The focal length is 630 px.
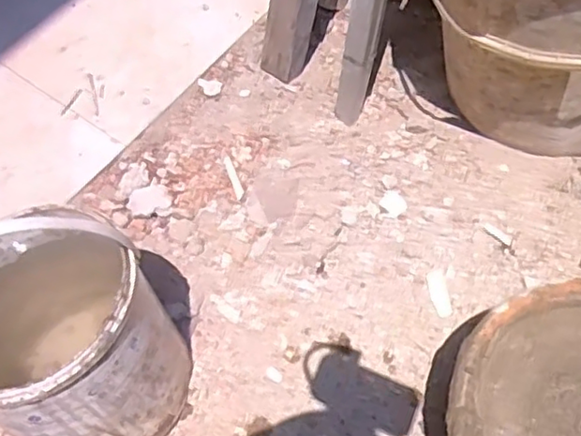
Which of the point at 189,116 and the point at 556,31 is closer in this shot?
the point at 556,31

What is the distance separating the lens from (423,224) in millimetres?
727

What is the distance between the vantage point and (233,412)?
2.067 ft

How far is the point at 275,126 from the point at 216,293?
246mm

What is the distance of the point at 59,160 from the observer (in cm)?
80.0

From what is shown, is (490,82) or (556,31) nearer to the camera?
(556,31)

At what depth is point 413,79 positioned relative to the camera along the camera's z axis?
83.7 cm

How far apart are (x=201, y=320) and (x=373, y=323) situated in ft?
0.611

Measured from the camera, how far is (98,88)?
0.863 m

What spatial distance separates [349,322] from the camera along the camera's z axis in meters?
0.674

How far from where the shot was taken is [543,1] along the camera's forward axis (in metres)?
0.552

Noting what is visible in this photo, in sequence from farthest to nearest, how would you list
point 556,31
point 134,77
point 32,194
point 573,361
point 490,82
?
point 134,77 > point 32,194 > point 490,82 > point 556,31 > point 573,361

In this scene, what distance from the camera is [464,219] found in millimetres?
728

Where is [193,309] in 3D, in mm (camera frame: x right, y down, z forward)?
(-108, 101, 706)

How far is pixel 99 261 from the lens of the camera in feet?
2.169

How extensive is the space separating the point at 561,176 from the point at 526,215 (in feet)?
0.219

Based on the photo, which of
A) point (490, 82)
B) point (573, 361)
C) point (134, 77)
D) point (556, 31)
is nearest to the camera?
point (573, 361)

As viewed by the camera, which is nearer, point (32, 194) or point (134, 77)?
point (32, 194)

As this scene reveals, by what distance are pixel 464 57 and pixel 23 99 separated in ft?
1.888

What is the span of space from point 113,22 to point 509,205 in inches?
23.65

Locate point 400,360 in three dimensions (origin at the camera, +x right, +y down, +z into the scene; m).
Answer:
(0.111, 0.143, 0.651)

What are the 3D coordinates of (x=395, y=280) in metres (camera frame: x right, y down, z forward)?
(0.114, 0.067, 0.694)

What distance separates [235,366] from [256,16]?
0.520 meters
